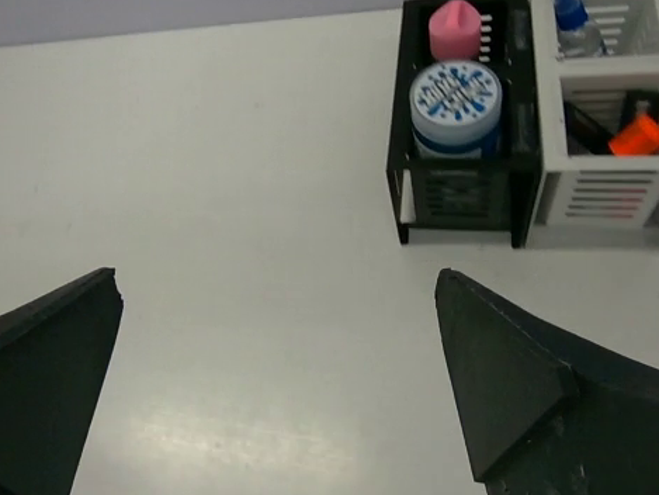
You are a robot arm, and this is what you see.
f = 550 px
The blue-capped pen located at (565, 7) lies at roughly four hundred forty-eight millimetres from the camera.
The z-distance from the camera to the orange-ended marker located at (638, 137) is four hundred eleven millimetres.
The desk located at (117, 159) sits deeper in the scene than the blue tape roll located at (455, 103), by two hundred sixty-five millimetres.
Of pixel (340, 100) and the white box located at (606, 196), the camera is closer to the white box located at (606, 196).
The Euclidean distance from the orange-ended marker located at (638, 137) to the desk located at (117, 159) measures five hundred forty-two millimetres.
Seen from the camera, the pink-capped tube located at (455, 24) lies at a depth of four hundred thirty-four millimetres.
